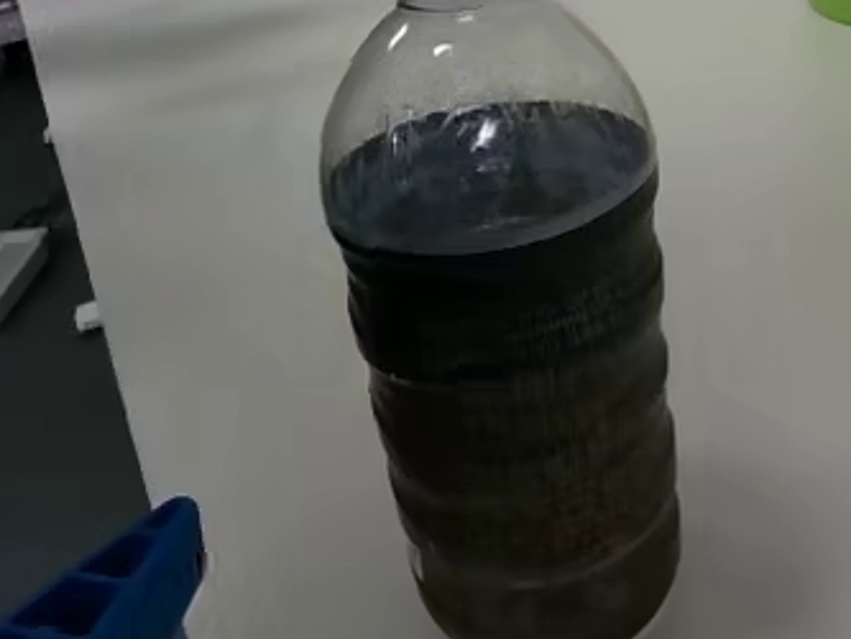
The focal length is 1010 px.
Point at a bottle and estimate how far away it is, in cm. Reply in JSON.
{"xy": [489, 200], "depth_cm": 17.8}
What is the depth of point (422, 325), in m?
0.188
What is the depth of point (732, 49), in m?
0.600
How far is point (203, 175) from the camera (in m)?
0.512
